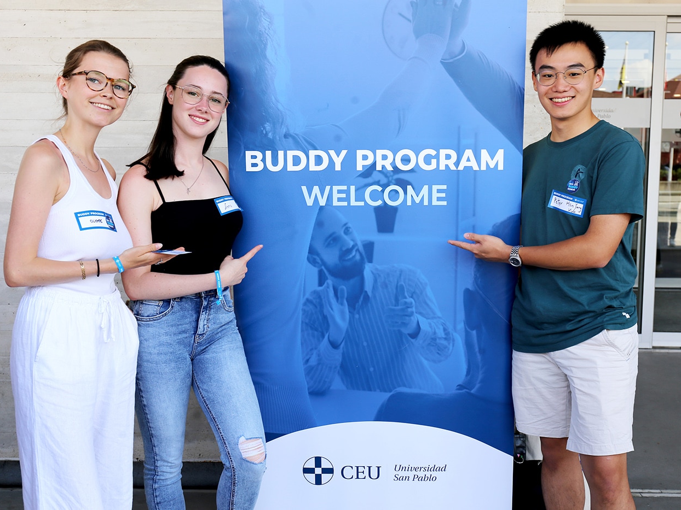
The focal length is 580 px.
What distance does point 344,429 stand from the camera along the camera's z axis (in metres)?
1.98

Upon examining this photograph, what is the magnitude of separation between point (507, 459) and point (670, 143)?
4215 millimetres

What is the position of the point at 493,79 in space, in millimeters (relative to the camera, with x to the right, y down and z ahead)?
(485, -557, 1839)

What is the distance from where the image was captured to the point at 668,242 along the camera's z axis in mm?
5604

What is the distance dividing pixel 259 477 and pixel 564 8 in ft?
7.39

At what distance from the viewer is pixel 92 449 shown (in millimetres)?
1594

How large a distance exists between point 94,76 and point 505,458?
1.75 metres

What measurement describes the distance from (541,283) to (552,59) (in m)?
0.70

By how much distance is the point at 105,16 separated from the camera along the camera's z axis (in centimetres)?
267

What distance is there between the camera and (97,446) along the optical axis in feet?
5.41

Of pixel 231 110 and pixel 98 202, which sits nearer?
pixel 98 202

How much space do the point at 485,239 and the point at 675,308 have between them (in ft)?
16.1

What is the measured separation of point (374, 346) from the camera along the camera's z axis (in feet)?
6.45

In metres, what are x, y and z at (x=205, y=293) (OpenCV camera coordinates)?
(-0.40, 0.11, 1.75)

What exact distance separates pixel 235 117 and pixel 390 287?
76 centimetres

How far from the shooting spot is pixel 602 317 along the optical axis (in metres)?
1.75

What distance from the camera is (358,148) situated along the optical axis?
190 cm

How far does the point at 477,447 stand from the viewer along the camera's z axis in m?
1.97

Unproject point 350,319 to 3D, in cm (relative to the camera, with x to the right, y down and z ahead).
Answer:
(3, 22, 196)

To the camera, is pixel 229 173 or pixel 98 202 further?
pixel 229 173
